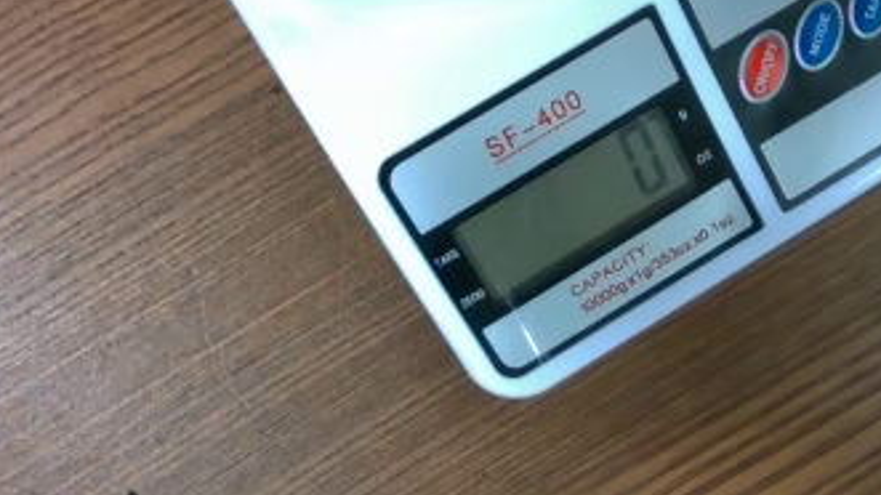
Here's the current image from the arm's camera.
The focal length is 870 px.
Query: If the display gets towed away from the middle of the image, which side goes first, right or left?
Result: right
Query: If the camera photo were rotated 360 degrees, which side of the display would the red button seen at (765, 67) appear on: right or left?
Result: right
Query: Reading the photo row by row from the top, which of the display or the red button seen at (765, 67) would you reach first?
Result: the red button
